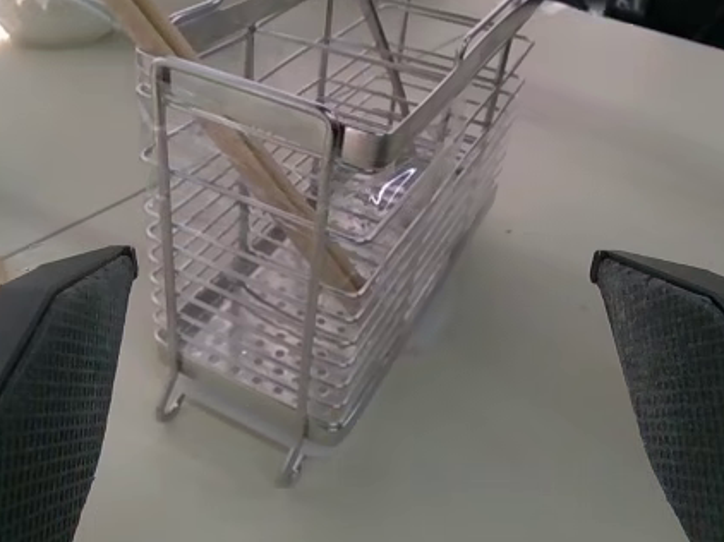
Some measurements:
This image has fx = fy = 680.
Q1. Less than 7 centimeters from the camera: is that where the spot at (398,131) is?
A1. no

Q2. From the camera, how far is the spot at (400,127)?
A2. about 16.5 centimeters

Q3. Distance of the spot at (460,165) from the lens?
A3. about 26.9 centimeters

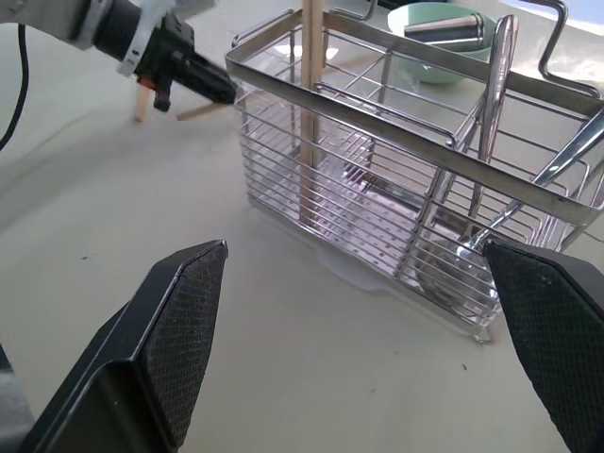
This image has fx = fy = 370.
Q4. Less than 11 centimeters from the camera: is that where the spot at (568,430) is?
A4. yes

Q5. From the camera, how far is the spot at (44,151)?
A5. about 37.0 centimeters

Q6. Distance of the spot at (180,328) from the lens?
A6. about 7.0 centimeters

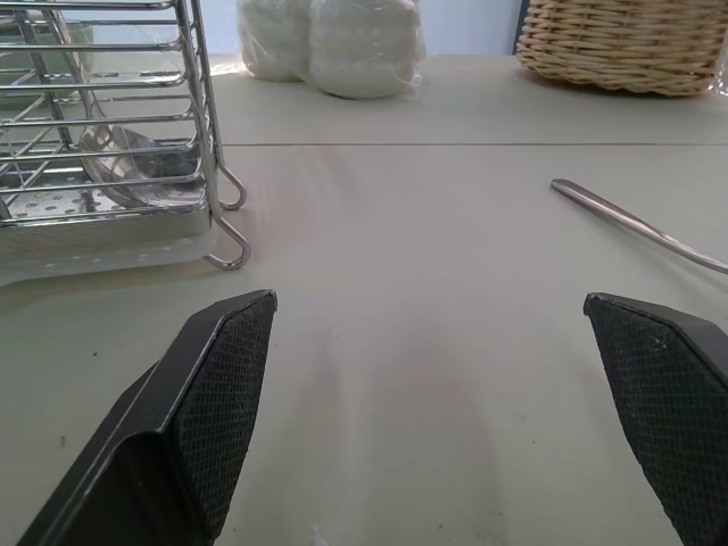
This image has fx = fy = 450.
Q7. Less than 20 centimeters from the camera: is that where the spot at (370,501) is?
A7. yes

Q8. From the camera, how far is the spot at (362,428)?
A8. about 12.0 centimeters

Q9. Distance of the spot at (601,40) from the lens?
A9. about 41.4 centimeters

